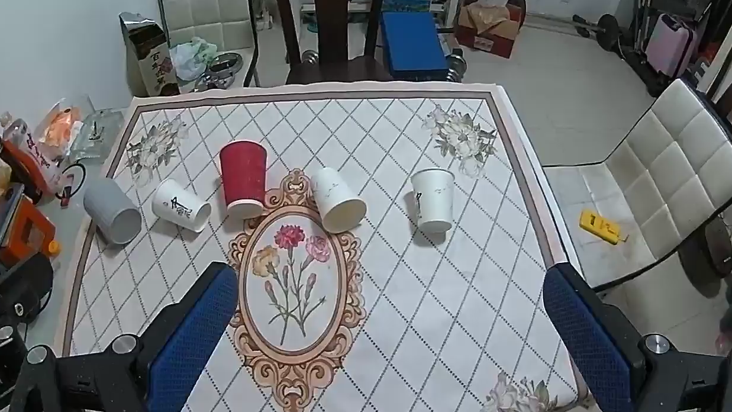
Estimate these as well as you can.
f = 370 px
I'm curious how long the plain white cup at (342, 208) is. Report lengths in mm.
around 100 mm
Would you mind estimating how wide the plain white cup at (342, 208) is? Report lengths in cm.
Just about 6.0 cm.
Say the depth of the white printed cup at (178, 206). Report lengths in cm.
About 51.1 cm.
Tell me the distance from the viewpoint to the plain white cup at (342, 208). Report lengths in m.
Somewhere near 0.537 m.
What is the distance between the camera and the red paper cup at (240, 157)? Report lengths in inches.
22.0 in or so.
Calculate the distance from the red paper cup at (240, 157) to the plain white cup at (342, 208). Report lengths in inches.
Best guess: 7.5 in.
